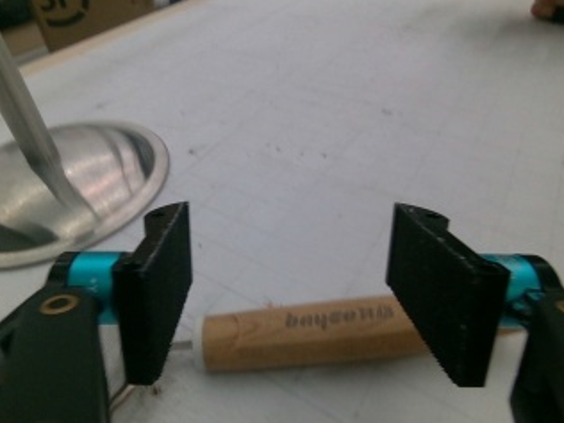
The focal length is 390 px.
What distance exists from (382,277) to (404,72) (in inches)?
9.19

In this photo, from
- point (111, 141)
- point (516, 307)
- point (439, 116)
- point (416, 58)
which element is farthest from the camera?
point (416, 58)

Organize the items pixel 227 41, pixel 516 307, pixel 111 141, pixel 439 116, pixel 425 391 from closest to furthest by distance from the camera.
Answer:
pixel 516 307 < pixel 425 391 < pixel 111 141 < pixel 439 116 < pixel 227 41

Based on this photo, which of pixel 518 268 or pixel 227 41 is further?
pixel 227 41

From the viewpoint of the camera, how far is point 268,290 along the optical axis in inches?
7.06

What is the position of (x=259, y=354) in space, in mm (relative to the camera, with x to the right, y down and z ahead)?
(-8, 52, 142)

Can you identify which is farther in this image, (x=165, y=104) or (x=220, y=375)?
(x=165, y=104)

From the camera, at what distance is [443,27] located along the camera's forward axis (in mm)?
433

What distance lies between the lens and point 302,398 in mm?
143

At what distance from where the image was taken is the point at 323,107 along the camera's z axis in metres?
0.30

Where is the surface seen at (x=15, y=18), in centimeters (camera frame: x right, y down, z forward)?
(-161.6, -117.0, 221.6)

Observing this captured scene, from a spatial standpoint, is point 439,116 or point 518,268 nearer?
point 518,268

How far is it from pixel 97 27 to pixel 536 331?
210.0 cm

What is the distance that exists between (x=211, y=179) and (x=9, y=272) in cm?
12.1

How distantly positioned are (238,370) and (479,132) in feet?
0.74

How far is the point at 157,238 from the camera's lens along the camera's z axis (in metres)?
0.08

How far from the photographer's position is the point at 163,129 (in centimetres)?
29.0

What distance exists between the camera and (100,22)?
1.74 m

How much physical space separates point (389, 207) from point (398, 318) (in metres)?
0.09

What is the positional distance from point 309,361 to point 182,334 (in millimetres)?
55

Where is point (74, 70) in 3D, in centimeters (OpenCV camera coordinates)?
(-21.5, -14.6, 38.3)

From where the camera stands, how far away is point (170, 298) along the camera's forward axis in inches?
3.36

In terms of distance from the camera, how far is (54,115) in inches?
12.32
